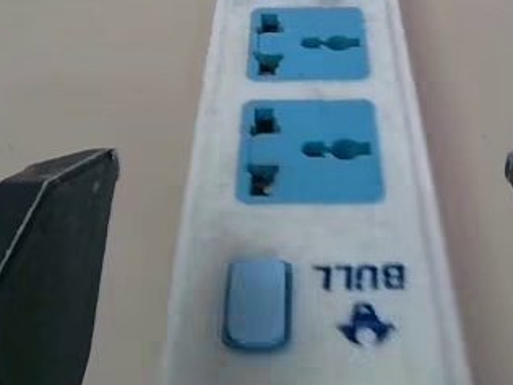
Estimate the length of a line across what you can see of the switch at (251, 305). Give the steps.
Real span ≈ 1.2 cm
Edge pixels: (224, 305), (291, 305)
Span in the image = 291 − 224 = 67 px
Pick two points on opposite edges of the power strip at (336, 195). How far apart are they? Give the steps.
Real span ≈ 5.3 cm
Edge pixels: (186, 202), (434, 191)
Span in the image = √((434 − 186)² + (202 − 191)²) = 248 px
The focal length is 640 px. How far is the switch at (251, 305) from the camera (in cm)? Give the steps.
Depth = focal length × real span / span in the image = 640 × 1.2 / 67 = 11.5 cm
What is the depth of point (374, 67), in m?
0.168
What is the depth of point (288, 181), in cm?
14.0
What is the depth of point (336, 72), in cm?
16.6
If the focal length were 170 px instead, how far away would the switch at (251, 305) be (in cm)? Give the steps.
Depth = focal length × real span / span in the image = 170 × 1.2 / 67 = 3.0 cm
